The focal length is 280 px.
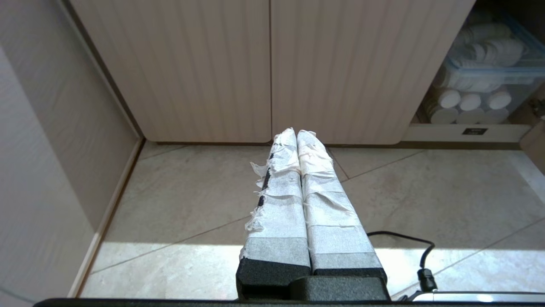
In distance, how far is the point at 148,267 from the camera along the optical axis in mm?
710

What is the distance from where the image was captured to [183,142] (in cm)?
98.1

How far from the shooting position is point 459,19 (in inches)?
22.86

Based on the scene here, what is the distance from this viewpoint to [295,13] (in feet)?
1.882

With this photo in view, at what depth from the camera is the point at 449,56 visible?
82.9 centimetres

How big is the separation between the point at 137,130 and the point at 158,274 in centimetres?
48.0

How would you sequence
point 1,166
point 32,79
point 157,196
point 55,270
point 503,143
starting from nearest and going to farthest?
point 1,166, point 32,79, point 55,270, point 157,196, point 503,143

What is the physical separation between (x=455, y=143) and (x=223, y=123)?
79.4 centimetres

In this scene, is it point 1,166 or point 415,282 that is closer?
point 1,166

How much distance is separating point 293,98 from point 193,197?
41.5cm

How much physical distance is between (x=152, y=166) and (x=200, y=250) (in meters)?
0.347

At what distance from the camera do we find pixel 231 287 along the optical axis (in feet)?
2.221

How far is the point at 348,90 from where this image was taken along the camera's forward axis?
0.734m

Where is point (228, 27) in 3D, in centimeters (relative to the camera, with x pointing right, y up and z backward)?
(-9.9, 28.3, -60.1)

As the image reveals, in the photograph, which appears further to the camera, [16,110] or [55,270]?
[55,270]

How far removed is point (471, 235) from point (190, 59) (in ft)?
2.889

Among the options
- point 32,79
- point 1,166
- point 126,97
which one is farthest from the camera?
point 126,97

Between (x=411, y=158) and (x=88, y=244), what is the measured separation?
100.2 cm

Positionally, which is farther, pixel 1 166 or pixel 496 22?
pixel 496 22

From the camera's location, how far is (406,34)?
0.609m

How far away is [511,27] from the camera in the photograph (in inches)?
34.98

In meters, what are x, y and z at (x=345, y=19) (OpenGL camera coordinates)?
(0.153, 0.293, -0.584)

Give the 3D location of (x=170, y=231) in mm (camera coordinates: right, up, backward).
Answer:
(-287, -207, -770)
